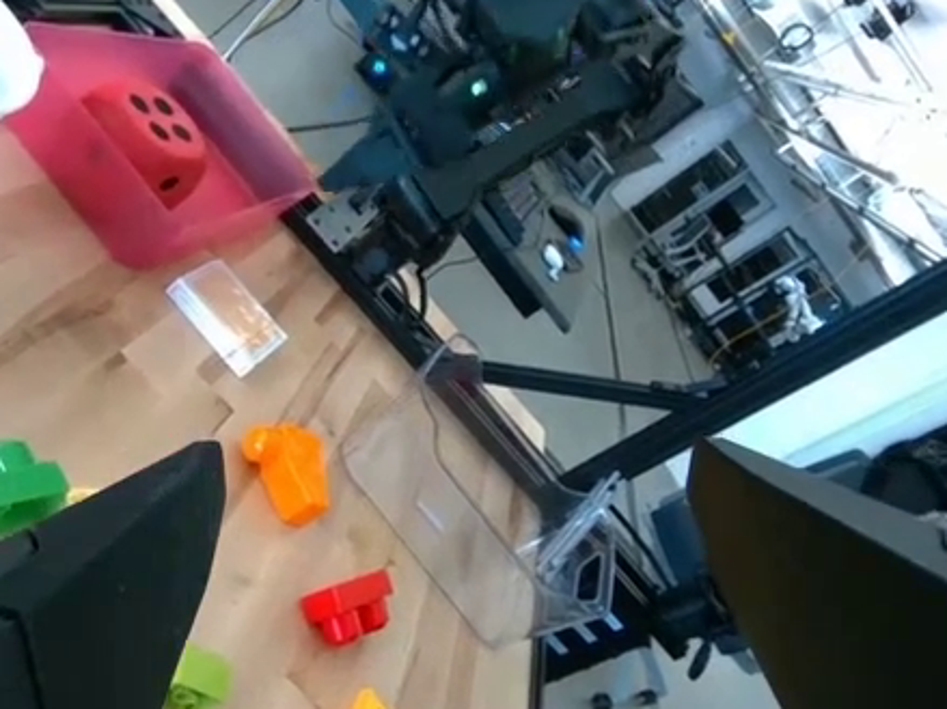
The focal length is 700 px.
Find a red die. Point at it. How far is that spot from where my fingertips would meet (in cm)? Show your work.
Where the fingertips would meet: at (463, 467), depth ≈ 11.0 cm
Red die: at (141, 115), depth ≈ 50.9 cm
Forward = object depth − fingertip depth = 50.9 − 11.0 = 39.9 cm
Right of the fingertips ≈ -19.8 cm
Down from the fingertips ≈ -18.8 cm
Distance = √(forward² + right² + down²) = √(39.9² + (-19.8)² + (-18.8)²) = 48.3 cm
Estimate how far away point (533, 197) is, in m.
1.478
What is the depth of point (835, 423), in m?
3.691
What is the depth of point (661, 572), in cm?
96.1
